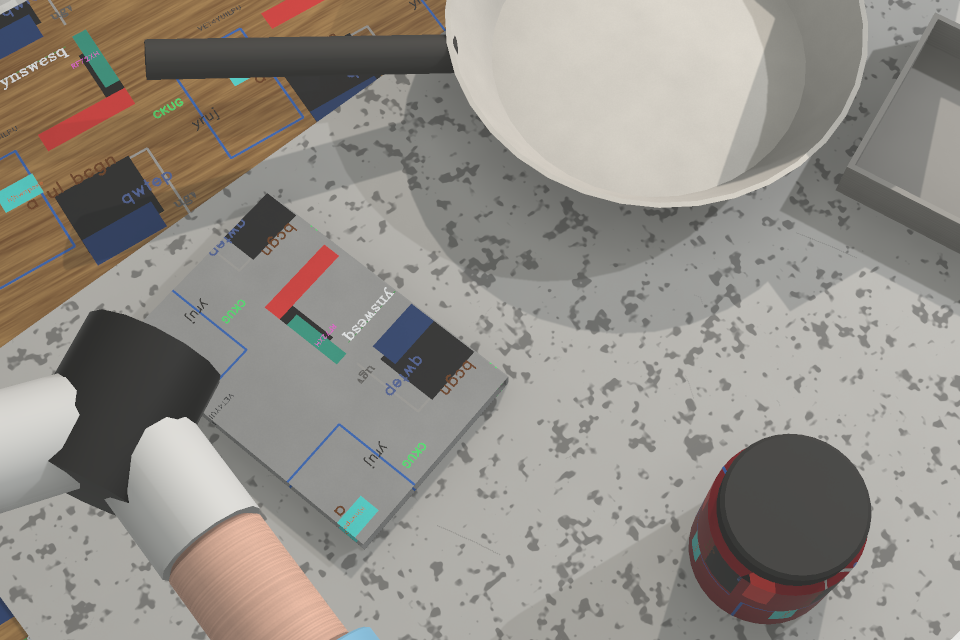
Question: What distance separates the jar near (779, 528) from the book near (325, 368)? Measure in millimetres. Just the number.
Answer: 260

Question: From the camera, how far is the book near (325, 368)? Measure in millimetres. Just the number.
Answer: 825

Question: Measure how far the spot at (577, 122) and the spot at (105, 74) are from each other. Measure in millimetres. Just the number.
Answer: 280

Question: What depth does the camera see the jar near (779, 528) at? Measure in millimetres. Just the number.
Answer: 708

